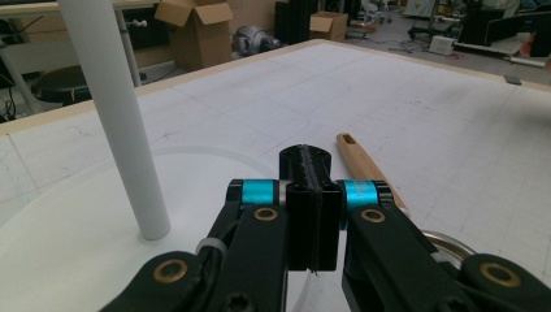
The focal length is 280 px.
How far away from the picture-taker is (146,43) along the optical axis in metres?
2.407

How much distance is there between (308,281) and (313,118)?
21.7 centimetres

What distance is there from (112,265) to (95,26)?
131 millimetres

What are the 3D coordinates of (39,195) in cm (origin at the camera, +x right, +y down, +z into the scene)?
(-17.9, 3.0, 21.1)

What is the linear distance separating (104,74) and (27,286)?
12.7 centimetres

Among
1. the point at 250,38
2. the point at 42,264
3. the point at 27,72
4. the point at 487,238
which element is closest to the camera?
the point at 42,264

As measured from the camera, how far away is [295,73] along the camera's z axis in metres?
0.488

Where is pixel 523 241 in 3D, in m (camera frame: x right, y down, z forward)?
(0.176, 0.060, 0.199)

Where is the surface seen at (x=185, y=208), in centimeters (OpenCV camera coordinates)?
(-6.6, 3.8, 20.5)

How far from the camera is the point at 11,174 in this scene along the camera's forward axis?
0.250 m

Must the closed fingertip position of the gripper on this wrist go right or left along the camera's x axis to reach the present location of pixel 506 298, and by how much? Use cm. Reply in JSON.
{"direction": "right", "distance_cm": 3.2}

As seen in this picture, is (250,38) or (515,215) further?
(250,38)

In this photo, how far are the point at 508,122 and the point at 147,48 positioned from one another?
8.734 feet

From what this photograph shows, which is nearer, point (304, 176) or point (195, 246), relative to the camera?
point (304, 176)

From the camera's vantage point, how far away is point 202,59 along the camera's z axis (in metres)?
2.182

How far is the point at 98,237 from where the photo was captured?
18.3cm

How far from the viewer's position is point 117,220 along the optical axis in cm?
19.4

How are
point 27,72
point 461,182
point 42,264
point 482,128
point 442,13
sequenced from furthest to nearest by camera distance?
point 442,13 → point 27,72 → point 482,128 → point 461,182 → point 42,264

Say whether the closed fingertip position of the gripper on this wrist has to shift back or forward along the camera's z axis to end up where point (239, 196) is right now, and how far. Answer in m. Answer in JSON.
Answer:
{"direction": "back", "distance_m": 0.034}

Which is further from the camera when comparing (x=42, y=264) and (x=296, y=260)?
(x=42, y=264)

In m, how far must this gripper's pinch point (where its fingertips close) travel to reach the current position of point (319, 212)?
0.039

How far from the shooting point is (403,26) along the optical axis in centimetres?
424.7

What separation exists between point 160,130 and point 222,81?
0.548ft

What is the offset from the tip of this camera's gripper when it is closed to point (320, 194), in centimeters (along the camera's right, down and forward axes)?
(0.2, 0.3, -3.8)

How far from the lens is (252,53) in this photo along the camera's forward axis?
2.534 m

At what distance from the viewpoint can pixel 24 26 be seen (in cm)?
159.2

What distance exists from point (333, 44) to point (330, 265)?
0.661m
